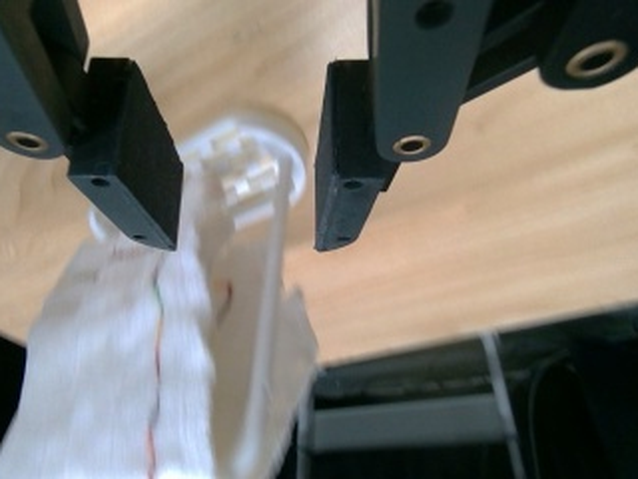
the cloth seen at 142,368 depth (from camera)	17.1 centimeters.
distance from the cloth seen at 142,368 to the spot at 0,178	22.8 centimeters.
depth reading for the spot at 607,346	144.4 centimeters.
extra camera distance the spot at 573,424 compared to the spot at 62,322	147.3 centimeters.
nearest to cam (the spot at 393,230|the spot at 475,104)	The spot at 475,104.
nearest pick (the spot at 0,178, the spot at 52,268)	The spot at 0,178.
